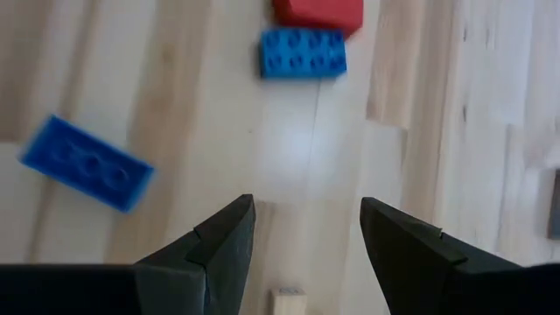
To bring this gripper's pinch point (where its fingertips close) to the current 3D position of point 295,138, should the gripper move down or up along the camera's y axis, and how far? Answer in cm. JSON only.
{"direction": "up", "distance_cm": 3.5}

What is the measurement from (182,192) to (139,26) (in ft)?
0.400

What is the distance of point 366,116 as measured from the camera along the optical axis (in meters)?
0.242

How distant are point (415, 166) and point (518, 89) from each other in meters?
0.148

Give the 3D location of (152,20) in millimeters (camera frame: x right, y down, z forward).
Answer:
(-95, -100, 204)

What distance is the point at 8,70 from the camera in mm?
181

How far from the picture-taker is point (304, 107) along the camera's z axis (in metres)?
0.228

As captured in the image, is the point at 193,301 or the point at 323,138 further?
the point at 323,138

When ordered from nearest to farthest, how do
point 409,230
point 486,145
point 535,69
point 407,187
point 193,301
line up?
point 193,301 < point 409,230 < point 407,187 < point 486,145 < point 535,69

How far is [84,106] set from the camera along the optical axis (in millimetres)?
190

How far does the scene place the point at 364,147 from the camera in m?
0.240

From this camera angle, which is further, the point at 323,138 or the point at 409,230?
the point at 323,138

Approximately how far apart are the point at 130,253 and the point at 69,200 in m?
0.052

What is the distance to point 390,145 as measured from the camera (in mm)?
246

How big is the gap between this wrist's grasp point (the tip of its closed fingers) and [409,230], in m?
0.040

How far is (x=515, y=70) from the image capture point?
0.286 m

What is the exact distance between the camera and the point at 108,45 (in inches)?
7.70

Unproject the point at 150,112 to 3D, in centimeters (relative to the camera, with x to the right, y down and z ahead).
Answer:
(-9.5, -3.3, 20.0)

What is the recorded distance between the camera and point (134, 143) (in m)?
0.196

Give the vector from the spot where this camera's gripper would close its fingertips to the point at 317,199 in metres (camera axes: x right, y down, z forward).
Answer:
(0.015, 0.014, 0.118)

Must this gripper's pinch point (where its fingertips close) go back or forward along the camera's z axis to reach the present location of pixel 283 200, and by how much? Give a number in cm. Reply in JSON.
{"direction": "forward", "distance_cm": 11.1}

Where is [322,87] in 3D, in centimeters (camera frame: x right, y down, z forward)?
(3.1, -5.8, 23.3)

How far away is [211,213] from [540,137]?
0.332 meters

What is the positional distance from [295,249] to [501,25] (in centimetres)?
30.1

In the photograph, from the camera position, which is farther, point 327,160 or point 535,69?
point 535,69

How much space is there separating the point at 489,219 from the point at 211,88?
278mm

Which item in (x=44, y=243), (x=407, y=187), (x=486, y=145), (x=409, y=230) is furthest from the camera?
(x=486, y=145)
